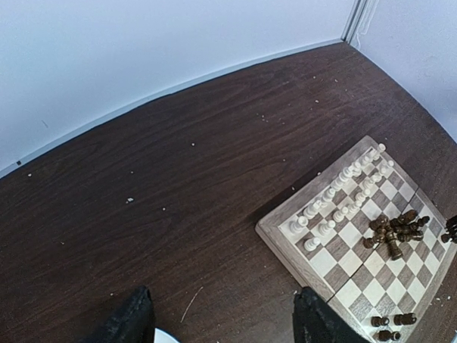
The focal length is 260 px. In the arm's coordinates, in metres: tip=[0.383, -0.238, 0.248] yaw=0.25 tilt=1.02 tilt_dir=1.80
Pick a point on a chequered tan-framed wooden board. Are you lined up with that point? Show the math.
Chequered tan-framed wooden board: at (362, 284)
Going straight down, the gripper lands at: (215, 314)
Gap right in the image ≈ 0.197 m
Gap up in the image ≈ 0.025 m
Image right, in the arm's axes = (cos(yaw), sin(yaw)) = (cos(0.25), sin(0.25)) = (0.969, 0.247)
Image up, in the arm's axes = (-sin(yaw), cos(yaw)) = (-0.247, 0.969)
Move = gap right × image right + gap up × image up = 0.197 × (0.969, 0.247) + 0.025 × (-0.247, 0.969) = (0.185, 0.073) m
New position = tip + move = (0.383, -0.238) + (0.185, 0.073) = (0.568, -0.165) m
Length of the move = √(0.185² + 0.073²) = 0.199 m
Lined up (within 0.02 m)? 0.199 ≥ 0.02, so no
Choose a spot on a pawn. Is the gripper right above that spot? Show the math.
Pawn: at (311, 244)
Going straight down, the gripper lands at: (215, 314)
Gap right in the image ≈ 0.119 m
Gap up in the image ≈ 0.083 m
Image right, in the arm's axes = (cos(yaw), sin(yaw)) = (cos(0.25), sin(0.25)) = (0.969, 0.247)
Image up, in the arm's axes = (-sin(yaw), cos(yaw)) = (-0.247, 0.969)
Move = gap right × image right + gap up × image up = 0.119 × (0.969, 0.247) + 0.083 × (-0.247, 0.969) = (0.095, 0.110) m
New position = tip + move = (0.383, -0.238) + (0.095, 0.110) = (0.478, -0.128) m
Length of the move = √(0.095² + 0.110²) = 0.145 m
Lined up (within 0.02 m)? 0.145 ≥ 0.02, so no
